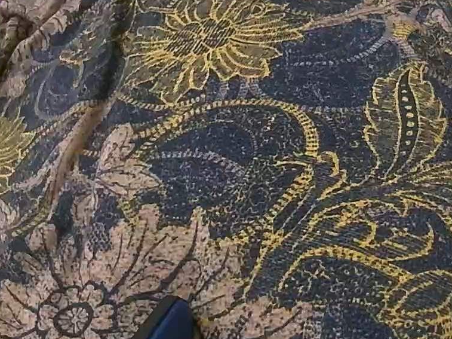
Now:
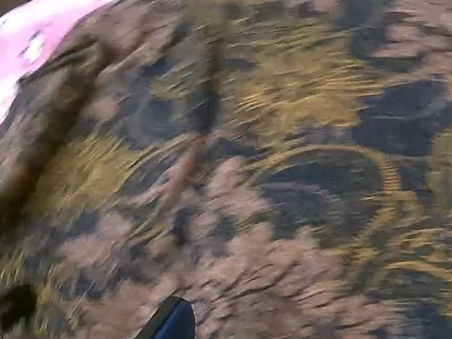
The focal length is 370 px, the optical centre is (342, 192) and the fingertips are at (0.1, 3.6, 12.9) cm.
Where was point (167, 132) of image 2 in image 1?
[67, 102]
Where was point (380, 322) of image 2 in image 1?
[292, 333]
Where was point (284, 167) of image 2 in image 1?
[182, 131]
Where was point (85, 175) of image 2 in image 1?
out of view
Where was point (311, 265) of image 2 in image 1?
[208, 259]
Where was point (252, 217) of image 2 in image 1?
[140, 197]
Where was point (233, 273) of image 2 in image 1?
[116, 272]
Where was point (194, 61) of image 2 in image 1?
[103, 22]
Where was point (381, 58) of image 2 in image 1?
out of view
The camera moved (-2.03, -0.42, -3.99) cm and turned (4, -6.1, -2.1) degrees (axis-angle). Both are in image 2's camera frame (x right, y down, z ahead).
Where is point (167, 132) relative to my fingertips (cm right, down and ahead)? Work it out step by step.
Match in image 1: (67, 102)
Lens distortion: too large to triangulate
Estimated depth ≈ 20.9 cm
Right of the camera ≈ -10.9 cm
Down from the camera ≈ -3.8 cm
From the fingertips = (right, down, depth) - fingertips = (-10.9, -3.8, 20.9) - (0.1, 3.6, 12.9) = (-11.0, -7.4, 8.0) cm
Would closing now pinch that exact spot? no
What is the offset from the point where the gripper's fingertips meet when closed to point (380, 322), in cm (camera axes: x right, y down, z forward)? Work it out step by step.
Match in image 1: (292, 333)
Lens distortion: too large to triangulate
Estimated depth ≈ 13.7 cm
Right of the camera ≈ 1.5 cm
Down from the camera ≈ 5.1 cm
From the fingertips = (right, down, depth) - fingertips = (1.5, 5.1, 13.7) - (0.1, 3.6, 12.9) = (1.4, 1.5, 0.8) cm
Would closing now pinch that exact spot? maybe
